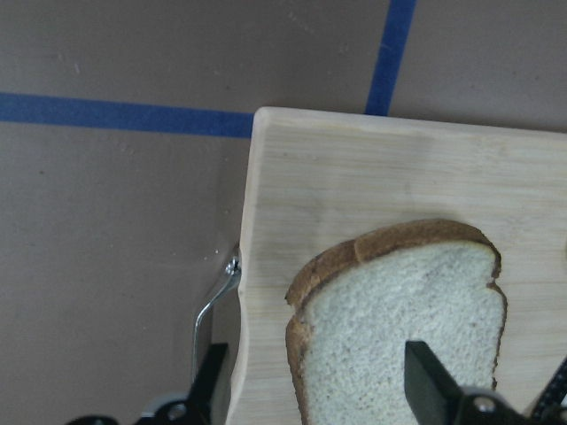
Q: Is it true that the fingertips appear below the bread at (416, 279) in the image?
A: yes
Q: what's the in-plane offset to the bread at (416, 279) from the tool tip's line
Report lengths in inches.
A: right by 1.7 inches, then up by 1.1 inches
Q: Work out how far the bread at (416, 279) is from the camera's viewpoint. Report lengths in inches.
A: 6.9 inches
